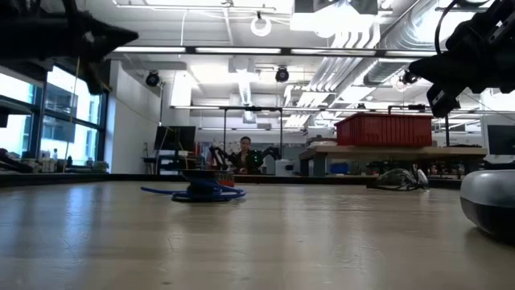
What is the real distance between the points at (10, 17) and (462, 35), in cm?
68.2
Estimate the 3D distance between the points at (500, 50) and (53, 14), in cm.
65.2
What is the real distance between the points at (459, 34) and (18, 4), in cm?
67.4
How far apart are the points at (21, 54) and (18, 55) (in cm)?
0.5
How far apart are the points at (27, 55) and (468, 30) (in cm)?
65.4
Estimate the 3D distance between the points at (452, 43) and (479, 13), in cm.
5.1
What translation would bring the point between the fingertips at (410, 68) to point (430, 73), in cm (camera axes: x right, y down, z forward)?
2.2, 1.1, -1.0
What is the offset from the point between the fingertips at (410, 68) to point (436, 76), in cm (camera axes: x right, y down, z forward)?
3.4, 1.3, -0.5
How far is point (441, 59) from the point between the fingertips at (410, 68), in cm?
3.9
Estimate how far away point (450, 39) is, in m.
0.424
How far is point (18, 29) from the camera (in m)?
0.366
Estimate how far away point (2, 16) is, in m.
0.384
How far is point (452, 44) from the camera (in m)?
0.422
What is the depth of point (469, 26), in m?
0.388
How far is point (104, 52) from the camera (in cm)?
42.4
